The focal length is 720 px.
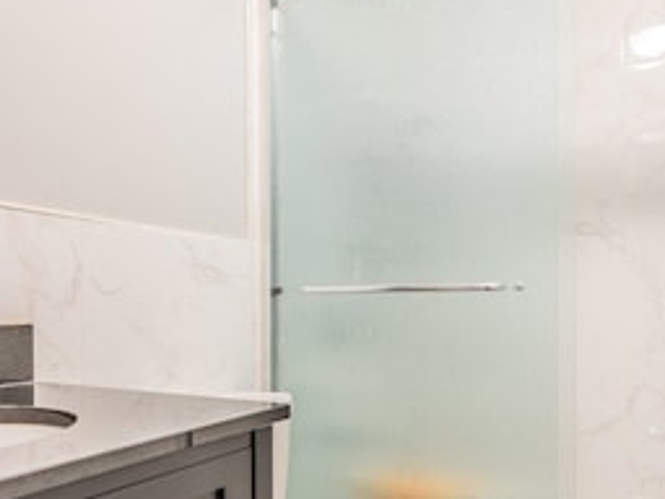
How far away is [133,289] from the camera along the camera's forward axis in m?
1.44

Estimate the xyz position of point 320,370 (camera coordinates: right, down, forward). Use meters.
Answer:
(-0.04, 0.32, 1.85)

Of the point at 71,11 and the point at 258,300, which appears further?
the point at 258,300

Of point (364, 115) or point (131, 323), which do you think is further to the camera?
point (364, 115)

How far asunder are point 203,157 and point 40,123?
1.66 ft

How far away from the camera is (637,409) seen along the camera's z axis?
2164 mm

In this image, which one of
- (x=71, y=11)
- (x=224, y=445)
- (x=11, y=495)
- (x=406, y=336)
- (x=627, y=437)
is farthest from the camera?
(x=627, y=437)

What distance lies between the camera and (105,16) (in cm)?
146

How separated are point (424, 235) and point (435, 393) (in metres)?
0.38

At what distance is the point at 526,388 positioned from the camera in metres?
1.62

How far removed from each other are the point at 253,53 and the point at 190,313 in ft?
2.45

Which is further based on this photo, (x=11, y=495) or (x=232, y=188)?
(x=232, y=188)

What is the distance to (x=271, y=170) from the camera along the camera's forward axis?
6.38 ft

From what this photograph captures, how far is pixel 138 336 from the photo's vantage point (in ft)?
4.73

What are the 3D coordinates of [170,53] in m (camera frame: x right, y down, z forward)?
(-0.37, -0.44, 1.65)

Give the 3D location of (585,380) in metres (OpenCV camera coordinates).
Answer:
(0.77, 0.42, 2.25)

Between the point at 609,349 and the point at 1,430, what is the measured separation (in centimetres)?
184

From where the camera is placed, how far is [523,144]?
1.67 metres

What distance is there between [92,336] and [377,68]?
3.23 ft

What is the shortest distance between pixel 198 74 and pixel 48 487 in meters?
1.35

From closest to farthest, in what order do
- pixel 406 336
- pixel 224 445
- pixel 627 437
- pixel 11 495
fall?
pixel 11 495 → pixel 224 445 → pixel 406 336 → pixel 627 437

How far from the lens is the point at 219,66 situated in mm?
1828

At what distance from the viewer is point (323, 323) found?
186cm
